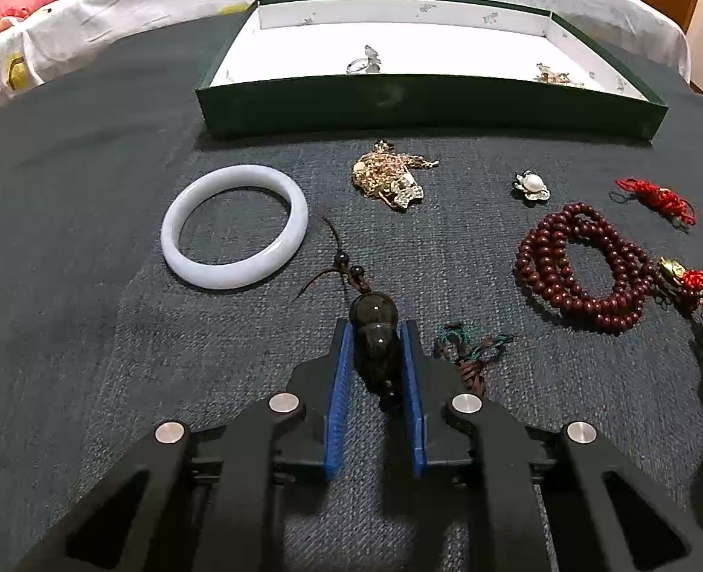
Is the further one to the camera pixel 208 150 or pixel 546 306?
pixel 208 150

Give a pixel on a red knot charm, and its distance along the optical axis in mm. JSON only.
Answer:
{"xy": [658, 200], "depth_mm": 163}

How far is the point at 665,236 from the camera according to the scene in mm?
157

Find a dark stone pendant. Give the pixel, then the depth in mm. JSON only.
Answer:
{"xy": [371, 333], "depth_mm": 120}

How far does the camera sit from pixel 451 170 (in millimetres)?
182

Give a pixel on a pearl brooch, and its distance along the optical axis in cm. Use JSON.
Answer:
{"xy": [532, 185], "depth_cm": 16.8}

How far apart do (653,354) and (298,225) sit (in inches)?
6.53

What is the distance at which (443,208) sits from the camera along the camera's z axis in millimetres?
167

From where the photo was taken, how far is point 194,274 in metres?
0.14

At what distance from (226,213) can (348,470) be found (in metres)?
0.12

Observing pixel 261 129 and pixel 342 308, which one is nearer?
pixel 342 308

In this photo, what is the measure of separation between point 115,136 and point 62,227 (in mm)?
83

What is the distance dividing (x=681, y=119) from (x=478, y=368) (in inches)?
14.46

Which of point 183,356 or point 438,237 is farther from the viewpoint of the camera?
point 438,237

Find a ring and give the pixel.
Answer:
(362, 62)

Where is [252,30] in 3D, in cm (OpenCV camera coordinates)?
(-9.7, -23.0, 27.5)

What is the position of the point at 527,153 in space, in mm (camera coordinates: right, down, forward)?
(103, -76, 191)

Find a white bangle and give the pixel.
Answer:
(231,276)

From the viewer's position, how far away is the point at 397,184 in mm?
169

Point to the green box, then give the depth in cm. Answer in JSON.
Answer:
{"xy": [424, 104], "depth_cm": 18.7}

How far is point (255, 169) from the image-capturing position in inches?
6.70

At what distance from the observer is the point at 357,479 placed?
0.11m

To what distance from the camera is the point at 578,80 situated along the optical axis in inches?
9.88
